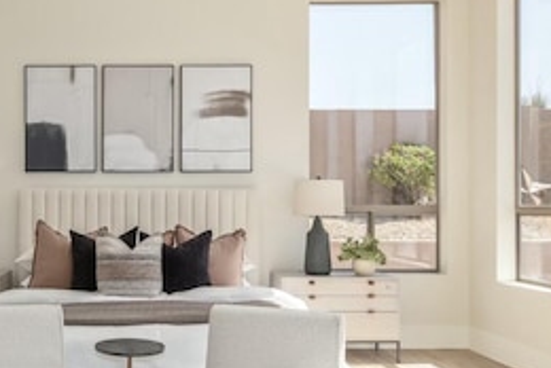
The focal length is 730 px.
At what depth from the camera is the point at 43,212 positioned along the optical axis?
231 inches

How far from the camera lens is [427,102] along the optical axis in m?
6.80

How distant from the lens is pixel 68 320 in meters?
4.04

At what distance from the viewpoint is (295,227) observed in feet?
21.0

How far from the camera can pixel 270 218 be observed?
6.36 meters

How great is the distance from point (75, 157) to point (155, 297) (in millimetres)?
1768

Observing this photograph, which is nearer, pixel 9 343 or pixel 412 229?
pixel 9 343

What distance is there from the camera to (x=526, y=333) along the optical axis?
5.77 m

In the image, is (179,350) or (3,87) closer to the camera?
(179,350)

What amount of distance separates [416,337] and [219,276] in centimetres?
207

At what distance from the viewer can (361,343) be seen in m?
6.23

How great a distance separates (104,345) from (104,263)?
6.51 ft

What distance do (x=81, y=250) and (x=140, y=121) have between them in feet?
4.86

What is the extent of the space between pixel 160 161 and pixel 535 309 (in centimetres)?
308

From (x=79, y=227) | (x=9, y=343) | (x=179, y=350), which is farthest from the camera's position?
(x=79, y=227)

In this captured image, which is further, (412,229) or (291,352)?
(412,229)

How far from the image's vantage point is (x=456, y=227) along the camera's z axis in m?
6.64

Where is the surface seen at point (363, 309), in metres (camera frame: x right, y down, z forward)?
(0.67, 1.01, 5.99)

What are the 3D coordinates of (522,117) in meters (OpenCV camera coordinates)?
(1.88, -0.51, 6.23)

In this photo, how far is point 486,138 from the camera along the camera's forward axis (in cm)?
642

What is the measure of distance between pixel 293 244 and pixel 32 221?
2243 mm

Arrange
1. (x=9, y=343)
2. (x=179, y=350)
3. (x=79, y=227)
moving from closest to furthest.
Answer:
(x=9, y=343) < (x=179, y=350) < (x=79, y=227)

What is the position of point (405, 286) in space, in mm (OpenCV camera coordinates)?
(1079, 893, 6551)
